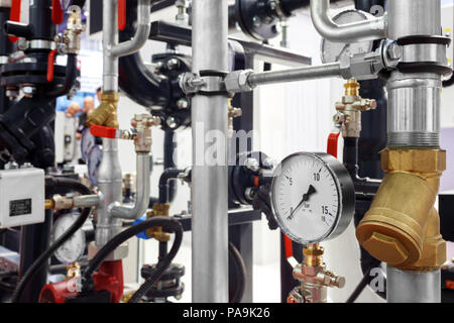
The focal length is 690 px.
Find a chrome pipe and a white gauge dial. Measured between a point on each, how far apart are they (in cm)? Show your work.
Chrome pipe: at (108, 192), depth ~ 123.9 cm
White gauge dial: at (312, 197), depth ~ 83.1 cm
Offset in the image plane ~ 31.5 cm
Depth offset = 123.9 - 83.1 = 40.8 cm
Straight-line distance = sqrt(offset in the image plane**2 + depth offset**2) = sqrt(31.5**2 + 40.8**2) = 51.5 cm
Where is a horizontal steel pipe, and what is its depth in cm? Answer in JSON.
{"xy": [295, 75], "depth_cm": 80.6}
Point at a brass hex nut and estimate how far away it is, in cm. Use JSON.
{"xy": [414, 160], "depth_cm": 71.3}
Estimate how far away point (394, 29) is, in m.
0.720
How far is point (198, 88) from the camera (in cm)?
86.4
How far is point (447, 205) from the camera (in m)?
0.983
